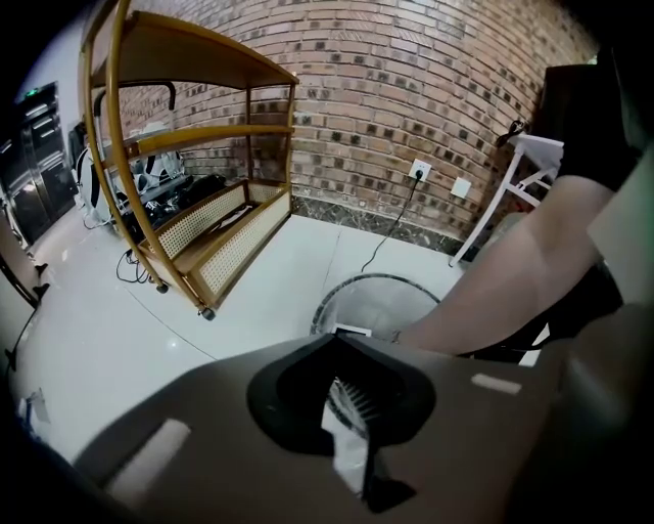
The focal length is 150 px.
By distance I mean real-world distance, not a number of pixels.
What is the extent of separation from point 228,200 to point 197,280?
533mm

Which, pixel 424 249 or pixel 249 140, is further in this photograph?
pixel 424 249

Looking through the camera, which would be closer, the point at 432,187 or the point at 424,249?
the point at 432,187

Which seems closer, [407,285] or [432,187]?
[407,285]

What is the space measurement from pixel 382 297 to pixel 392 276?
4.2 centimetres

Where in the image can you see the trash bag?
(347, 451)

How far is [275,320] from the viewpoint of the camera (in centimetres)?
41.8

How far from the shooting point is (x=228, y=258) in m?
0.404

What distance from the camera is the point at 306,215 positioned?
33.83 inches

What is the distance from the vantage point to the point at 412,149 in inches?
21.63

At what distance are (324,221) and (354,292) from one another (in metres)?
0.677

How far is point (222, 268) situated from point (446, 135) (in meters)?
0.988

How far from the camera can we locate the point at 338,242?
73.9cm

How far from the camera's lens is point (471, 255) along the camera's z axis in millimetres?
794

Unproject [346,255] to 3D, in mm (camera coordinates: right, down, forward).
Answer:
(71, -21, 679)

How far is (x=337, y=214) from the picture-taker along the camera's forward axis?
82.0 centimetres

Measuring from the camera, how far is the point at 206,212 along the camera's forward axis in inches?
21.52

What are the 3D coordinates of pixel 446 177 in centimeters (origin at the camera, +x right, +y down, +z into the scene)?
(54.6, -39.2, 58.3)
